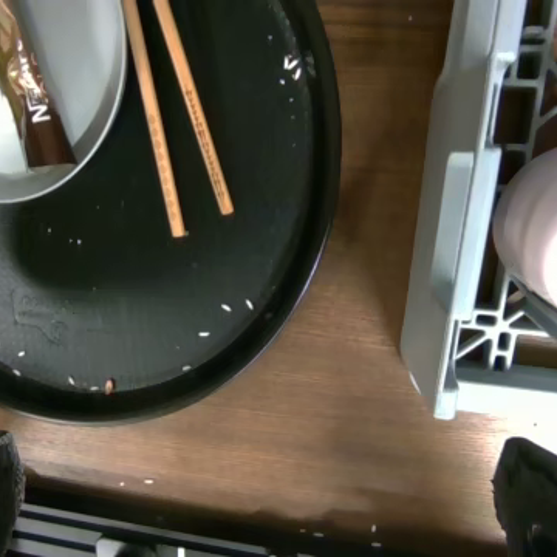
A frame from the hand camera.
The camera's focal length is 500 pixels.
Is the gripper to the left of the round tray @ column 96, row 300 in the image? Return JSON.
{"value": false}
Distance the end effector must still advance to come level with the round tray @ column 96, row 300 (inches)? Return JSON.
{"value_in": 9.2}
